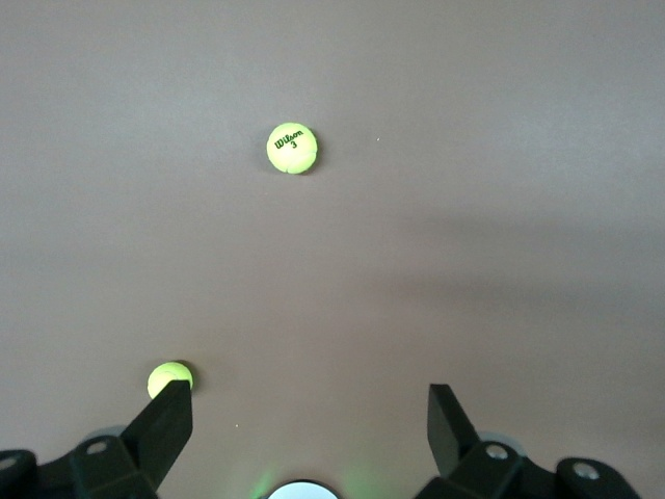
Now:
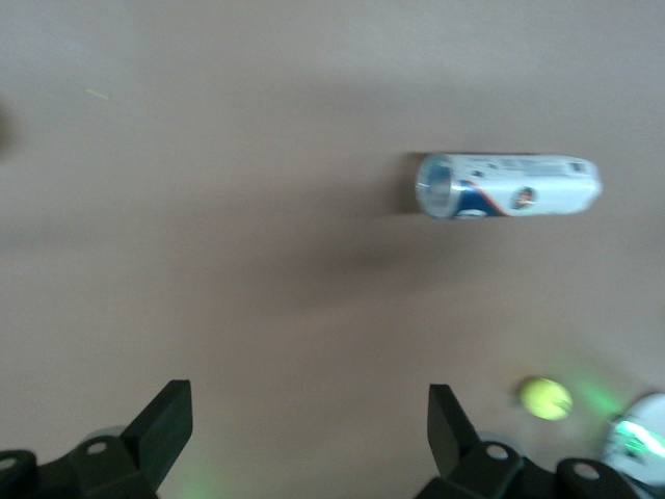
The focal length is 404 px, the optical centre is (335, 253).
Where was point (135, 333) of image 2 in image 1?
[357, 304]
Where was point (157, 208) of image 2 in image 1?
[394, 215]
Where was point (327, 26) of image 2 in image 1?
[530, 104]
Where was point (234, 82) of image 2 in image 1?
[461, 138]
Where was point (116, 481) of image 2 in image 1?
on the gripper
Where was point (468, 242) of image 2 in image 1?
[635, 283]
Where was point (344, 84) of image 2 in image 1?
[538, 143]
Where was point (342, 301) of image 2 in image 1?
[513, 314]
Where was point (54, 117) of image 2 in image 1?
[351, 152]
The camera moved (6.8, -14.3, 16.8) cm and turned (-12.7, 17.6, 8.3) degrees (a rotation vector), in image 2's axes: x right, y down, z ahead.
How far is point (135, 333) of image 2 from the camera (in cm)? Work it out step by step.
In image 1: (357, 304)
Lens distortion: small
With the camera's turn undone = (357, 304) rotated by (12.7, -17.6, -8.3) degrees = (231, 219)
Disparity in y = 219 - 333 = -114 px
Pixels from centre = 219 - 253 = -34 px
Depth = (focal length * move down - pixels from centre * move ahead) / disparity = (404 * (-14.3) - (-34) * 16.8) / (-114) = (-5777.2 - (-571.2)) / (-114) = -5206 / (-114) = 45.7 cm
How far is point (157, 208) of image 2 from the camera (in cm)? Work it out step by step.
In image 1: (394, 215)
Lens distortion: small
With the camera's turn undone = (394, 215) rotated by (12.7, -17.6, -8.3) degrees = (255, 121)
Disparity in x = 255 - 157 = 98 px
Pixels from centre = 255 - 335 = -80 px
Depth = (focal length * move right - pixels from centre * move ahead) / disparity = (404 * 6.8 - (-80) * 16.8) / 98 = (2747.2 - (-1344)) / 98 = 4091.2 / 98 = 41.7 cm
